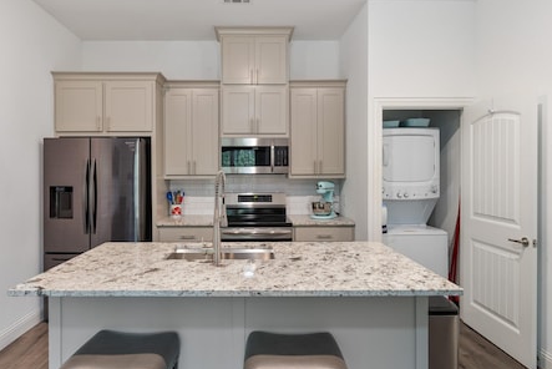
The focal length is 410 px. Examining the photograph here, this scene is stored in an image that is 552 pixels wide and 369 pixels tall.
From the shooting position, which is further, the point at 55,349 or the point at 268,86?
the point at 268,86

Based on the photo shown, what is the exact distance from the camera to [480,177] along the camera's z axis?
340cm

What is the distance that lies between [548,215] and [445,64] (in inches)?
59.8

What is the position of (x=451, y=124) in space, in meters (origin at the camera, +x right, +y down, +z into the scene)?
(1.78, -0.62, 4.26)

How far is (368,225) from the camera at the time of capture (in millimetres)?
3630

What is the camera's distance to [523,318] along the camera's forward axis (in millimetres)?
2905

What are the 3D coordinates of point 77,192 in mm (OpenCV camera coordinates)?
(-1794, 73, 3603)

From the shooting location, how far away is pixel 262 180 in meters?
4.63

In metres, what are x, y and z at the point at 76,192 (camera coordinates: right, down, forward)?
(-1.81, 0.07, 3.60)

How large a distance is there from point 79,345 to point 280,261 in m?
1.04

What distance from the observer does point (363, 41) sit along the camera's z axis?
12.2 ft

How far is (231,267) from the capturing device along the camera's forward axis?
1954mm

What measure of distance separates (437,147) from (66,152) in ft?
11.4

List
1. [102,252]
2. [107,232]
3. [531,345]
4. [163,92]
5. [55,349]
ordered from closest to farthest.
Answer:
[55,349] < [102,252] < [531,345] < [107,232] < [163,92]

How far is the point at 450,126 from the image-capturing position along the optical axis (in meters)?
4.27

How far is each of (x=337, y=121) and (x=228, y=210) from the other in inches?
58.7

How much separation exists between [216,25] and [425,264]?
3.06 meters

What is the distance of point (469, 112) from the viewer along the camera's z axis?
3539mm

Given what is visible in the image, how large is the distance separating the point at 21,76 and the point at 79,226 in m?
1.37

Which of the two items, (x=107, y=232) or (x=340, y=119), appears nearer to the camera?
(x=107, y=232)

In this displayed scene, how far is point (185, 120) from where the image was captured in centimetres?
428

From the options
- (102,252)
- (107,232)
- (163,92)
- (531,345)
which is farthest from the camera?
(163,92)

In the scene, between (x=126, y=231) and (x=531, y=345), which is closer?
(x=531, y=345)
